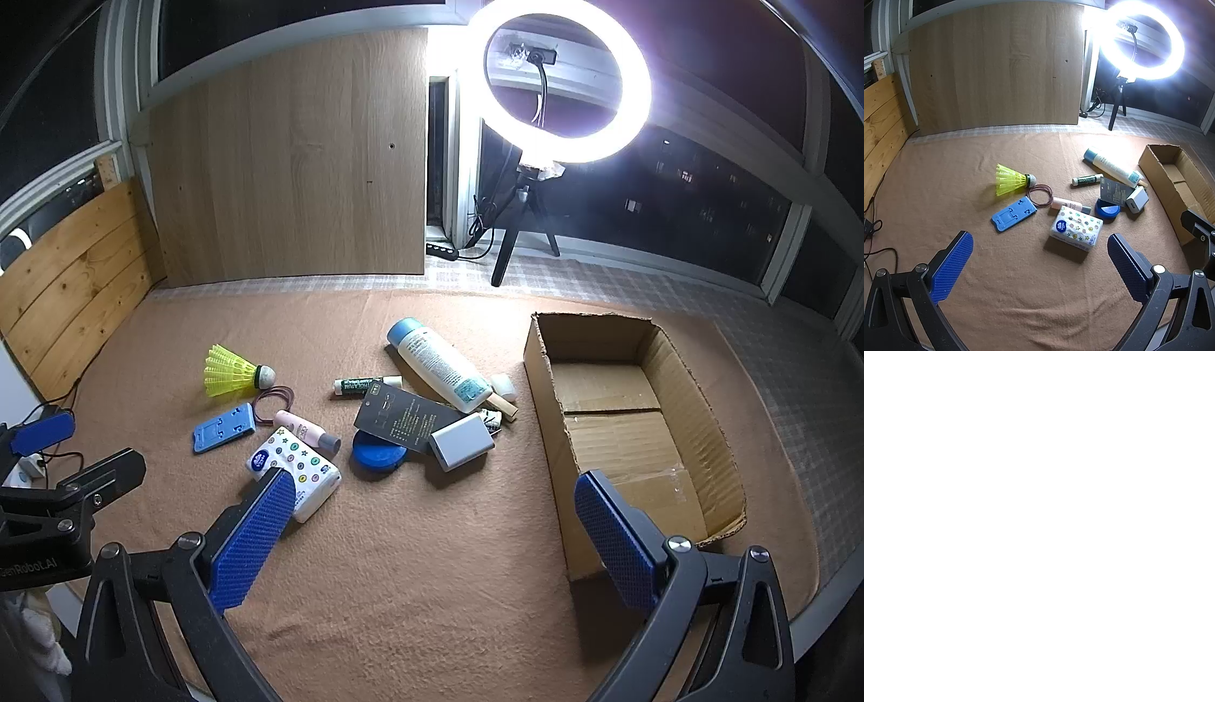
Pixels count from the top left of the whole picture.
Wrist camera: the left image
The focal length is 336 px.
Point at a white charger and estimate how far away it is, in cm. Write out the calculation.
Position in the image: (462, 440)
Edges: (451, 424), (470, 460)
Span in the image = sqrt((470 - 451)^2 + (460 - 424)^2) = 41 px
Physical span: about 3.4 cm
Distance = focal length * physical span / span in the image = 336 * 3.4 / 41 = 27.9 cm
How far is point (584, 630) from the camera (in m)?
0.18
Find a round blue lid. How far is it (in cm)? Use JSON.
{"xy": [378, 459], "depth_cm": 26.9}
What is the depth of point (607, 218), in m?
0.57
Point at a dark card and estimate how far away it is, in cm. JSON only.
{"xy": [405, 419], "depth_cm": 28.9}
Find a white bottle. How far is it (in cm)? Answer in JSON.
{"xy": [440, 365], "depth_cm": 32.6}
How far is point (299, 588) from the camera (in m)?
0.20
